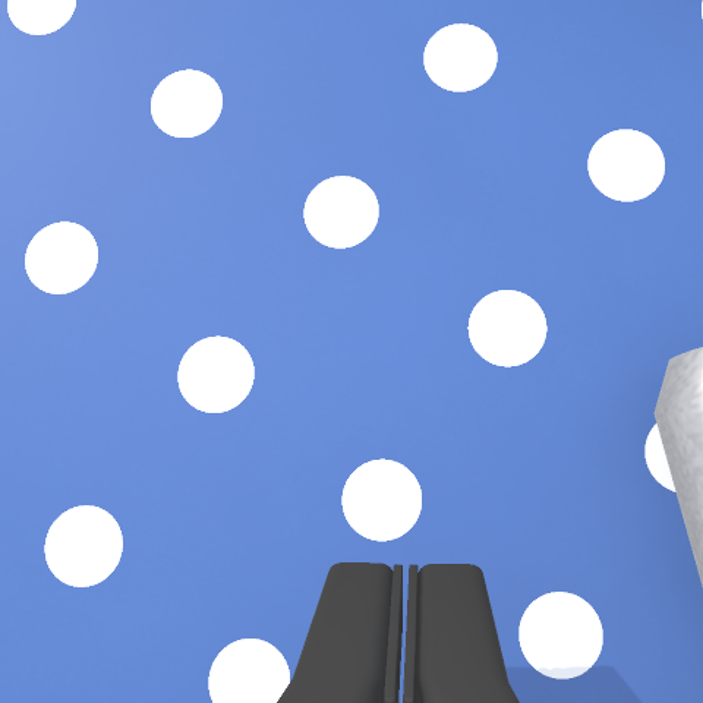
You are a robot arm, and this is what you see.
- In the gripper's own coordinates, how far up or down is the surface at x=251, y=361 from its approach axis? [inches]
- 0.7 inches up
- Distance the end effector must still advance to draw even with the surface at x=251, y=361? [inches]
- 1.3 inches
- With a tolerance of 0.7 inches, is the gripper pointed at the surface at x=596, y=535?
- No
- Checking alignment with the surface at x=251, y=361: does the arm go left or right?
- Left
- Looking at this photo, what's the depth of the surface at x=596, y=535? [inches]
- 5.0 inches
